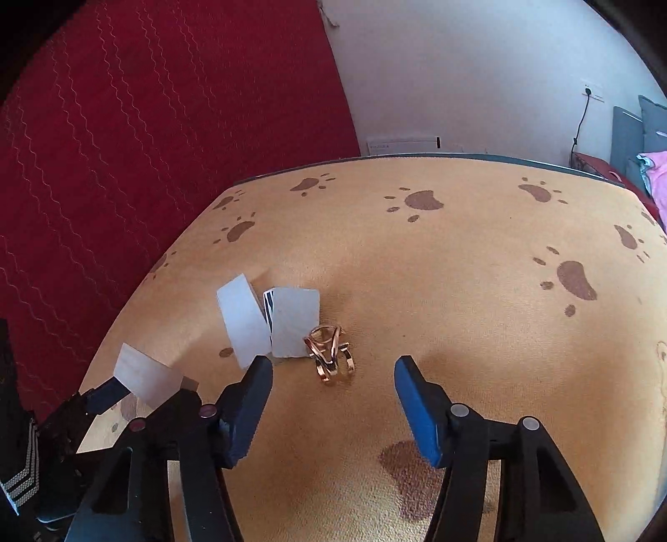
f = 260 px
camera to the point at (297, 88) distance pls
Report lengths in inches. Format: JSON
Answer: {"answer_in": 26.4}
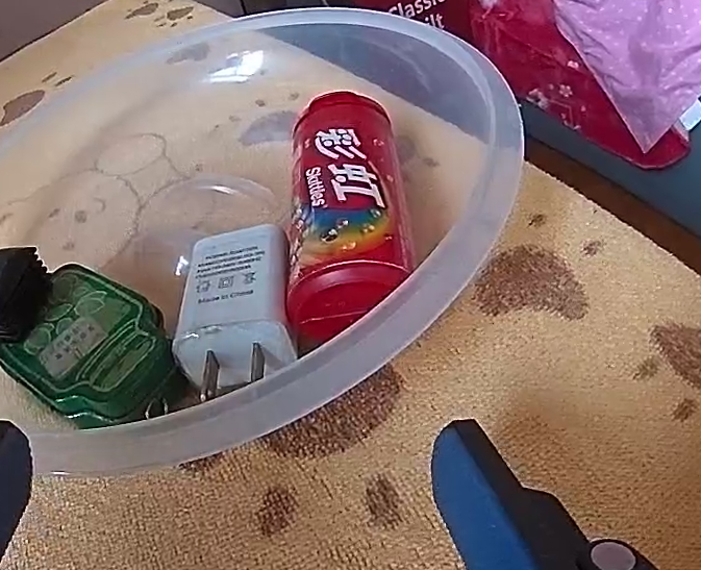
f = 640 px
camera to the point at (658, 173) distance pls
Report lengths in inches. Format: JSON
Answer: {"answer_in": 42.1}
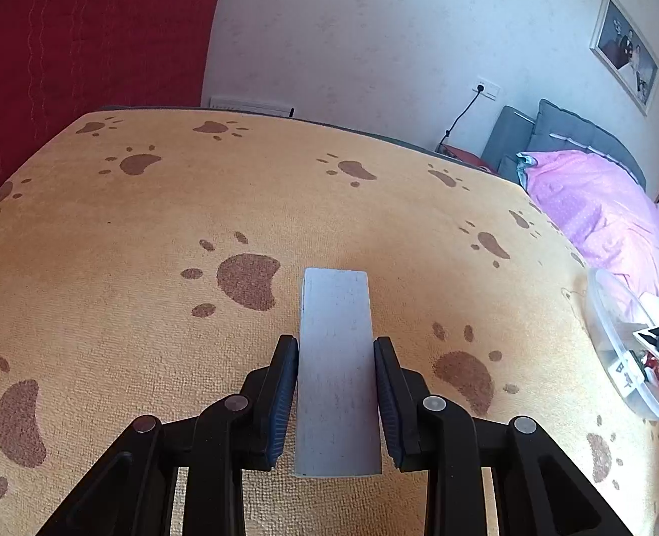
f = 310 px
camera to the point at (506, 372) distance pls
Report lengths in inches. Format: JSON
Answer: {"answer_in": 6.8}
